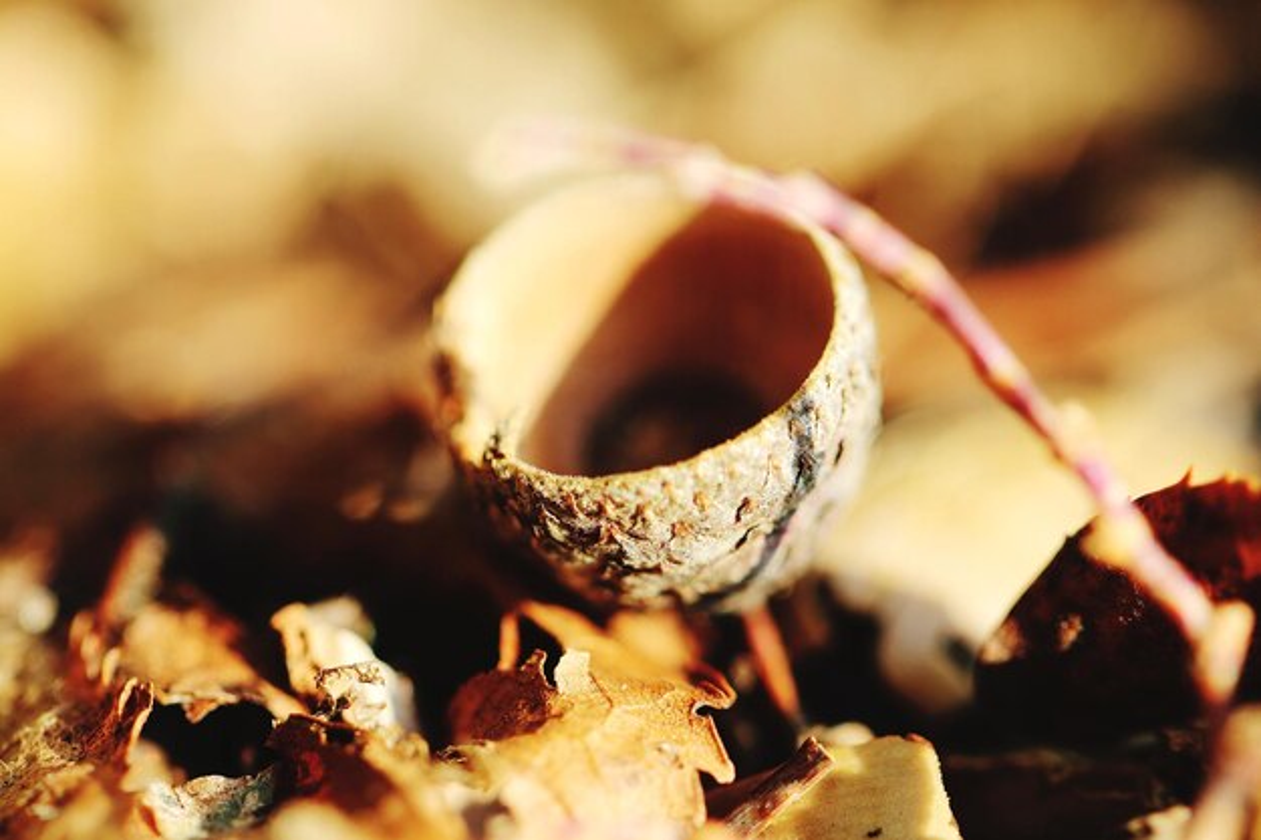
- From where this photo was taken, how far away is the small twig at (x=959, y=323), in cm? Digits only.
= 5.5
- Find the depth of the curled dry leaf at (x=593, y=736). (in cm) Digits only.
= 4.7
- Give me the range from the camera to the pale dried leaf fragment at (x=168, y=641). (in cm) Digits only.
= 5.5
